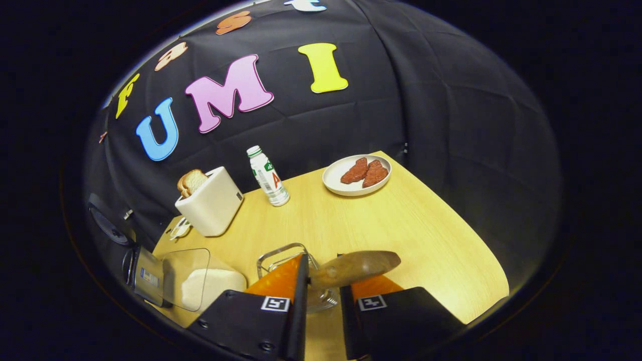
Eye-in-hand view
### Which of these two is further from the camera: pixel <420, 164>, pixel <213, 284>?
pixel <420, 164>

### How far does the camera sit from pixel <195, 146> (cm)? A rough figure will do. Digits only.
55

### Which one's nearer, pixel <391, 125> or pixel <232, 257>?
pixel <232, 257>

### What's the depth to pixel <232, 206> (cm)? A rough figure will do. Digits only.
50

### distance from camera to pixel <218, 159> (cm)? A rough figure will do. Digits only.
62

